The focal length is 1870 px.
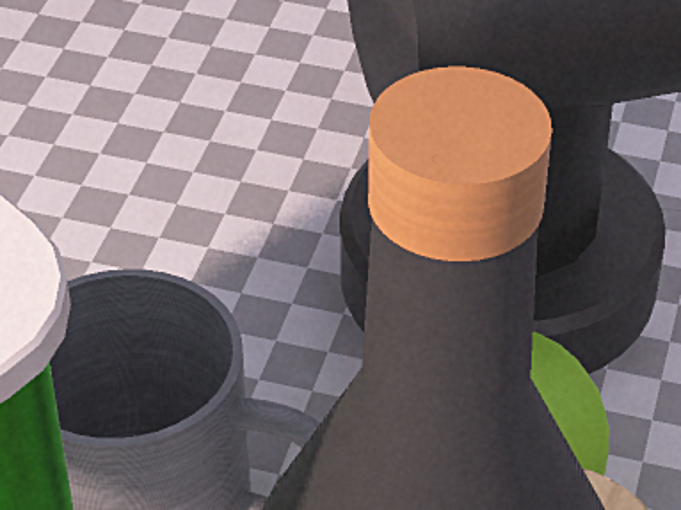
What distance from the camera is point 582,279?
659 mm

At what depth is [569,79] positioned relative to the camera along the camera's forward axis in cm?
58.7

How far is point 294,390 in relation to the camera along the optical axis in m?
0.668

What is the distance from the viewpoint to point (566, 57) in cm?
57.9

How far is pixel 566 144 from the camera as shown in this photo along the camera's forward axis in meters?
0.621

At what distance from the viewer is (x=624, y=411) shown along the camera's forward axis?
0.661 m

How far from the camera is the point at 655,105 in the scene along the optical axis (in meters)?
0.784

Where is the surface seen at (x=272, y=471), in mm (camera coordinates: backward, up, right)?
(-641, -74, -23)

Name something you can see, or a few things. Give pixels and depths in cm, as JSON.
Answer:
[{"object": "mug", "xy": [176, 477], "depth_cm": 56.2}, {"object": "bottle", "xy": [440, 466], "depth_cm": 34.1}]

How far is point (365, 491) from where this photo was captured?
0.349 m

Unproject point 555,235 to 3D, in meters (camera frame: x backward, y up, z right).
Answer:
(-0.650, 0.007, 0.075)

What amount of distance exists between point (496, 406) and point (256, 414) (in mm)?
239
